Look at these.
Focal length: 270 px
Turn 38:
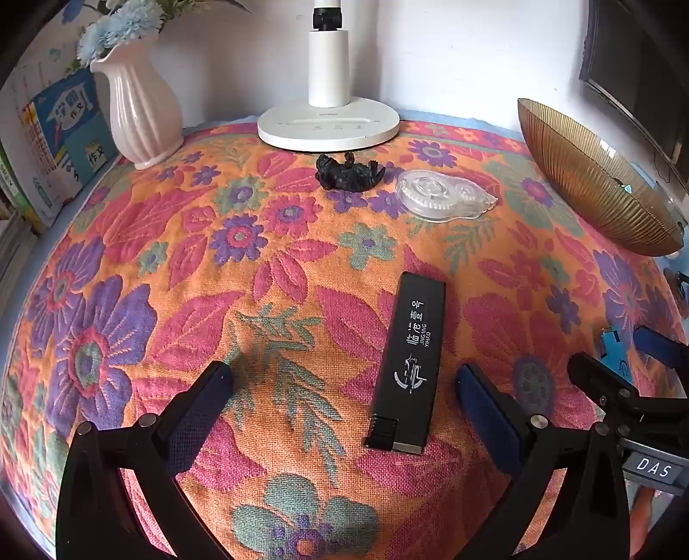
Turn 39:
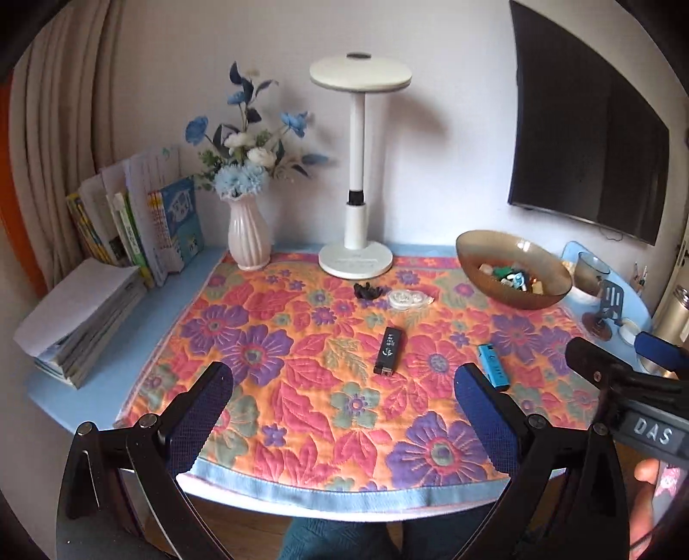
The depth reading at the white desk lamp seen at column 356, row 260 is 542 millimetres.
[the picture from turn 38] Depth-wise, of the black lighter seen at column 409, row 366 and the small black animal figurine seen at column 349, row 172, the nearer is the black lighter.
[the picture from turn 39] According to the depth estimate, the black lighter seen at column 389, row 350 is 341 millimetres from the camera.
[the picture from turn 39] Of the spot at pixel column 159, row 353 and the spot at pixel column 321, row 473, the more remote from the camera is the spot at pixel column 159, row 353.
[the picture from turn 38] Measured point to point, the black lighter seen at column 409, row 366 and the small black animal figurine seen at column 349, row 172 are 136 millimetres apart.
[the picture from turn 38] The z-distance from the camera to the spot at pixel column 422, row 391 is 93 millimetres.
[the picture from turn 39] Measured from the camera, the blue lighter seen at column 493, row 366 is 305 millimetres away.
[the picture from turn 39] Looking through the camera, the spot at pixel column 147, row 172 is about 420 millimetres away.
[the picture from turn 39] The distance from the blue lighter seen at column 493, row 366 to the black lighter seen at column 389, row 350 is 148 millimetres.
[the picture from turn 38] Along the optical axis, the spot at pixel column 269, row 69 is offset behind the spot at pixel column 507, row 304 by 143 millimetres.
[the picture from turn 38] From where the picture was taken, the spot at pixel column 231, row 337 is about 119 millimetres away.
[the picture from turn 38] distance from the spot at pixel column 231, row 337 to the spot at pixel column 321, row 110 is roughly 266 millimetres
